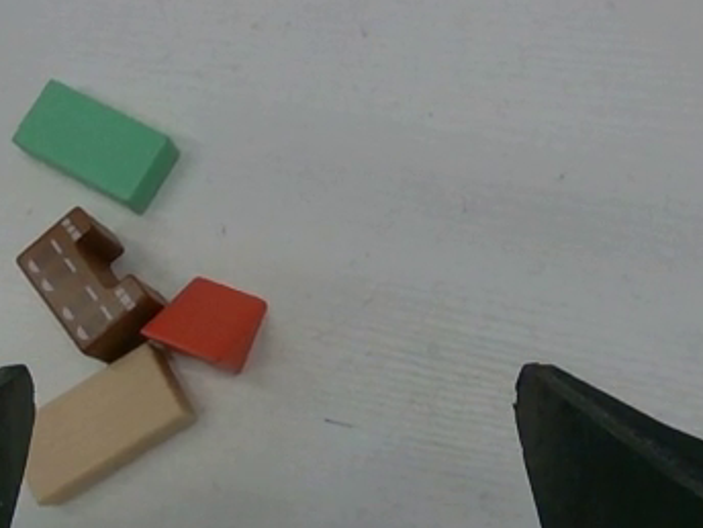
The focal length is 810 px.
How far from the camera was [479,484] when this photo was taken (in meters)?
0.253

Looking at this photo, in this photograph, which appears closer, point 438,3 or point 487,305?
point 487,305

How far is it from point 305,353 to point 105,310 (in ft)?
0.222

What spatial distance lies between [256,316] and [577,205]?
11.3cm

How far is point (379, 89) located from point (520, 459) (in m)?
0.135

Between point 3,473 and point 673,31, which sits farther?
point 673,31

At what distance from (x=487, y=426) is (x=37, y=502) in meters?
0.149

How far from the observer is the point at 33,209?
0.293 meters

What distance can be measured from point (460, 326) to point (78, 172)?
145 mm

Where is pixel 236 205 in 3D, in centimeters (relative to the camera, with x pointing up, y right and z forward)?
(2.1, -4.1, 28.5)

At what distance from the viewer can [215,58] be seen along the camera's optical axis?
0.298 metres

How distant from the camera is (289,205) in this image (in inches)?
11.15

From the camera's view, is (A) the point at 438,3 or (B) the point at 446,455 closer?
(B) the point at 446,455

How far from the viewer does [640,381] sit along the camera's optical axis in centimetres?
25.6

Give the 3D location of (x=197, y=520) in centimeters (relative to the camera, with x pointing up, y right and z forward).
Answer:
(-8.4, -5.1, 26.0)

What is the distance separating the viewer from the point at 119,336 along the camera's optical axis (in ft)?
0.860

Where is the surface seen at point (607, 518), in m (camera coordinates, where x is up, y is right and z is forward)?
(-0.035, 0.035, 0.112)

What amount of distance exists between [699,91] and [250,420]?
18.6 centimetres

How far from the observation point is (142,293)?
25.4 centimetres

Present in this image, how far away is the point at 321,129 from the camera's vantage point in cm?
28.8

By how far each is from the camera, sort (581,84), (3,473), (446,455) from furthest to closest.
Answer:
1. (581,84)
2. (446,455)
3. (3,473)

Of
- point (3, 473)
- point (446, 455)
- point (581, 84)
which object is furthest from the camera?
point (581, 84)

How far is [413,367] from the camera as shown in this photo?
0.265 metres
